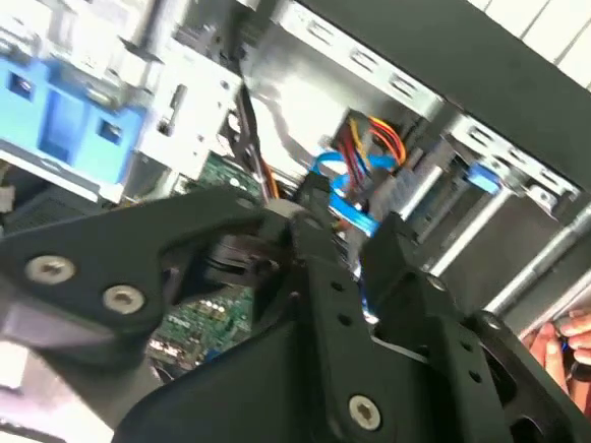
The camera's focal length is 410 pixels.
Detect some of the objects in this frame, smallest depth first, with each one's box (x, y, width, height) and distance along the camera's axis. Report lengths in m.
- blue plastic bracket: [0, 58, 146, 126]; 0.195 m
- blue plastic bracket: [466, 163, 34, 32]; 0.216 m
- green circuit board: [147, 153, 113, 217]; 0.472 m

